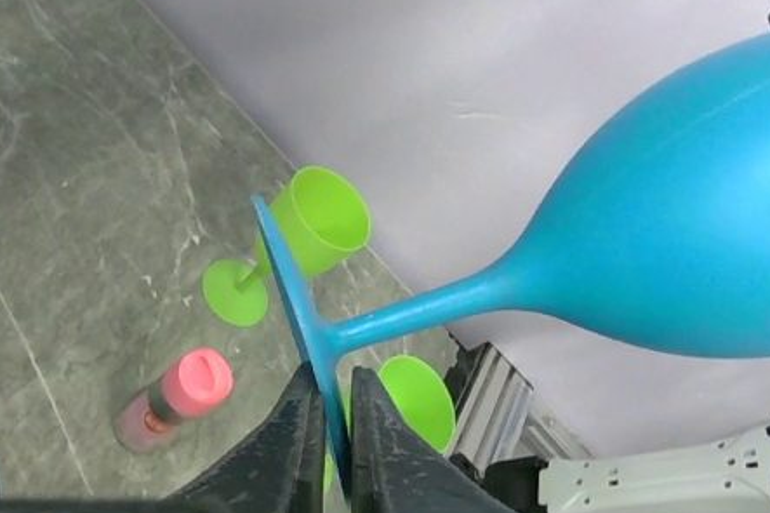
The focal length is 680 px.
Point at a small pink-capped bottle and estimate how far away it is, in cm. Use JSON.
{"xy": [195, 383], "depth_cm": 46.6}
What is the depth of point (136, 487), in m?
0.54
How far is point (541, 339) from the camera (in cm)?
88.2
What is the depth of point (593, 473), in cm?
57.5
